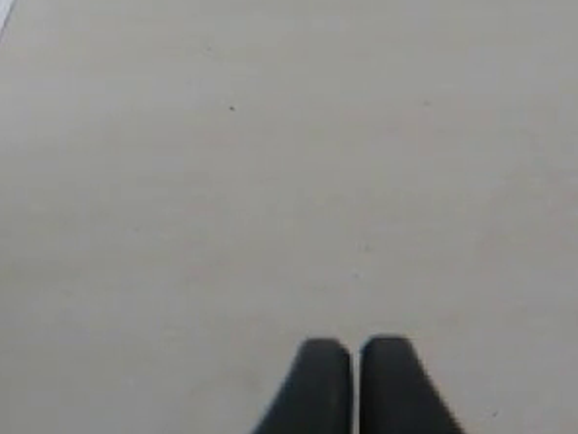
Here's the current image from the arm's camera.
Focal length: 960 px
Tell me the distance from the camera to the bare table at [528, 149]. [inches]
18.0 inches.
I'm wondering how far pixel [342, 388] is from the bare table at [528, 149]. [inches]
14.8 inches.
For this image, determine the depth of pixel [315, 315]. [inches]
14.9 inches.
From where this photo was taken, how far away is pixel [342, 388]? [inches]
4.0 inches.
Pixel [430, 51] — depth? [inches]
21.1 inches.
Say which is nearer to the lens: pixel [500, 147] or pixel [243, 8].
Pixel [500, 147].
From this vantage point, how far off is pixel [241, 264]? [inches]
15.9 inches.
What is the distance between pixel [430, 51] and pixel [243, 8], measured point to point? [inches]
4.9 inches.
